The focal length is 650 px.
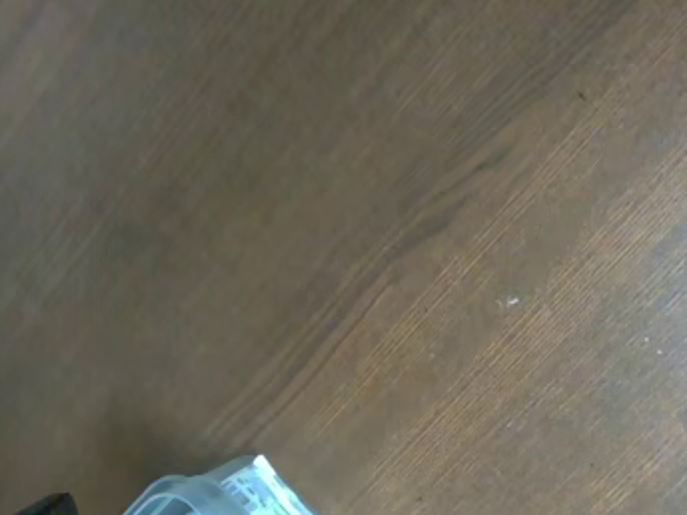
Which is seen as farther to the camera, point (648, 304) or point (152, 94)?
point (152, 94)

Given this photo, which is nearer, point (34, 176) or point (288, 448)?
point (288, 448)

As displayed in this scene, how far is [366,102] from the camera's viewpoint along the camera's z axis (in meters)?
0.402

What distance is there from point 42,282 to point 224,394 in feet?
0.511

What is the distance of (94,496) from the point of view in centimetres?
45.2

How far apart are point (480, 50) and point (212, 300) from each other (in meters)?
0.228

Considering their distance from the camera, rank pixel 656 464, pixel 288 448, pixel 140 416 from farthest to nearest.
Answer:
pixel 140 416 → pixel 288 448 → pixel 656 464

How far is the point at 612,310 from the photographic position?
357mm

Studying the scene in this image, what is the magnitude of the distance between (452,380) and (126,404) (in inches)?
8.76

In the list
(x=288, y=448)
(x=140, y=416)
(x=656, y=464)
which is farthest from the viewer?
(x=140, y=416)

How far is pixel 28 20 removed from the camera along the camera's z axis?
1.557ft

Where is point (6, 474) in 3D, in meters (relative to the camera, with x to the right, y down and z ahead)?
(-0.240, 0.156, 0.474)

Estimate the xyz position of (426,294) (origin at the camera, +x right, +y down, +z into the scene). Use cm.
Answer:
(5.1, 2.3, 38.8)

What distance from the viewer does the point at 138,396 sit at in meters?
0.444

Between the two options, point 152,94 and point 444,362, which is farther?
point 152,94

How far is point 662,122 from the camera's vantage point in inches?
13.88

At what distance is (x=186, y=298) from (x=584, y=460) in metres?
0.269

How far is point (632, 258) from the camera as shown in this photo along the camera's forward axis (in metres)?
0.355

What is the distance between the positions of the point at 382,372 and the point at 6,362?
0.901ft

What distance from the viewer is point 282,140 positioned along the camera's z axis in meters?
0.418

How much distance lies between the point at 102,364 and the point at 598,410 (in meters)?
0.324

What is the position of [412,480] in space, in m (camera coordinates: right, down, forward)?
(0.043, 0.137, 0.388)

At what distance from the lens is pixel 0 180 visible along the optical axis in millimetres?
479
